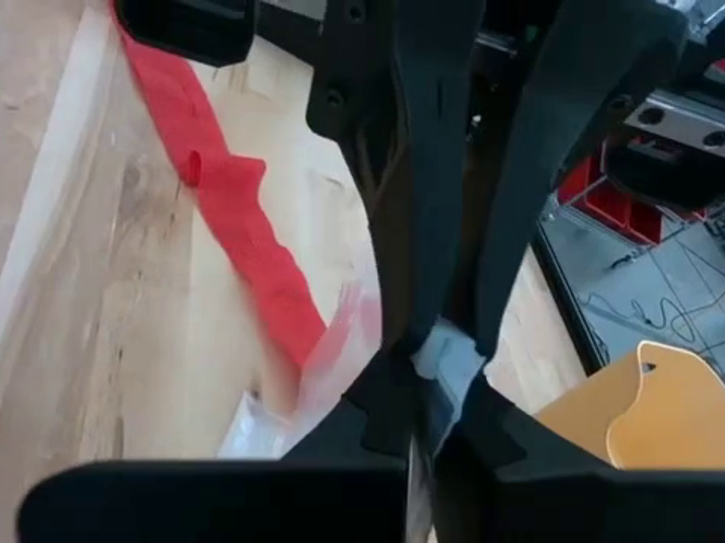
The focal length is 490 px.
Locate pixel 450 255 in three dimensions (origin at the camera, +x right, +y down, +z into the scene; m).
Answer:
(0.016, -0.003, 0.088)

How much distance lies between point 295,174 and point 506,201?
33.6cm

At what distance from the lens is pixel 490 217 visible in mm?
83

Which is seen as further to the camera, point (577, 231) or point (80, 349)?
point (577, 231)

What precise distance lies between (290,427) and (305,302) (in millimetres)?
84

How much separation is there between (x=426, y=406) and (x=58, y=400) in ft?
0.624

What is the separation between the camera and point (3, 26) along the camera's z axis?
298 millimetres

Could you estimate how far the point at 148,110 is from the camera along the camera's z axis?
1.103 feet

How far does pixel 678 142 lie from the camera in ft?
0.478

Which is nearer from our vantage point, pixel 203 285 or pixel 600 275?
pixel 203 285

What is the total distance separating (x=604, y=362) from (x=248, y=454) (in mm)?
445

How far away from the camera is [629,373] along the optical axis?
331 millimetres

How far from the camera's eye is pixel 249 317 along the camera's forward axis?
0.296 metres

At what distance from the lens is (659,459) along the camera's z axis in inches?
17.50

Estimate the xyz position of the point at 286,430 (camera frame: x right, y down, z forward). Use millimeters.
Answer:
(-42, 88, 269)

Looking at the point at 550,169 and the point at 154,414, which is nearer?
the point at 550,169

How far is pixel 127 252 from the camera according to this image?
10.54 inches

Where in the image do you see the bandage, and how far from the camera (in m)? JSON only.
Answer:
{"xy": [237, 227], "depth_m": 0.325}
